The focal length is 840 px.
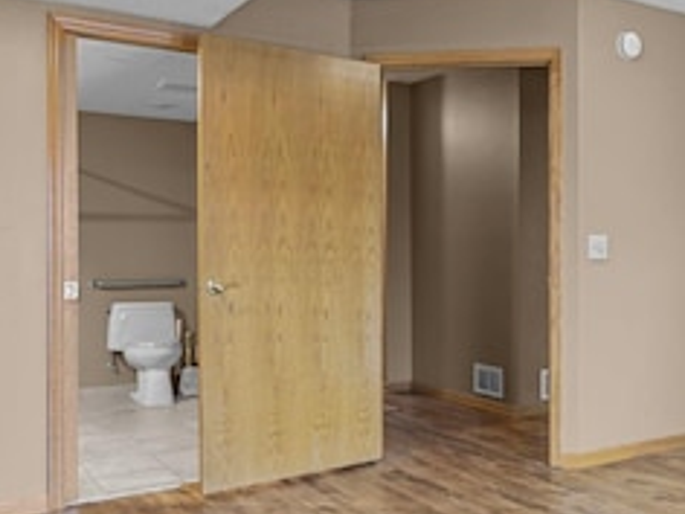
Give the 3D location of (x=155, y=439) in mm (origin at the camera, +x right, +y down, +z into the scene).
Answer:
(-1035, 1087, 5378)

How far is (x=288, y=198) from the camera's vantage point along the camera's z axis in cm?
421

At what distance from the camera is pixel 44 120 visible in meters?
4.00

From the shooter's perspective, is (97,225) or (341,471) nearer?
(341,471)

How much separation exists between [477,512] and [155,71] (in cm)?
372

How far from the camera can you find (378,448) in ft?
14.5

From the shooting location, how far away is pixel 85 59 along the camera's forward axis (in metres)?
5.59

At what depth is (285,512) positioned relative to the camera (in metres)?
3.70

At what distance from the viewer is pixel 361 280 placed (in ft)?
14.4

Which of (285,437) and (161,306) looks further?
(161,306)

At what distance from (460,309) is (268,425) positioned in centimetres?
248

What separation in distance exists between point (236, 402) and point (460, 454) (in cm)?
128

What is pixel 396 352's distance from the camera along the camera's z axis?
22.6 feet

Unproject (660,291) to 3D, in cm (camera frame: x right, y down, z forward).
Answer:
(174, 19, 433)

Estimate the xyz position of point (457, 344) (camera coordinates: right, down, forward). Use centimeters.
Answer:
(89, 66, 631)

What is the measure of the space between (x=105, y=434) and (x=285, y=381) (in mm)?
1879

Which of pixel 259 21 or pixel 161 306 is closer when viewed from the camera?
pixel 259 21

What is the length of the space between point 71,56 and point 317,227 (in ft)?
4.24

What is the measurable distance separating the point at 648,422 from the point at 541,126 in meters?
2.16

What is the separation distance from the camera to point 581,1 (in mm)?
4083

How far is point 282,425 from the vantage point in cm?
419
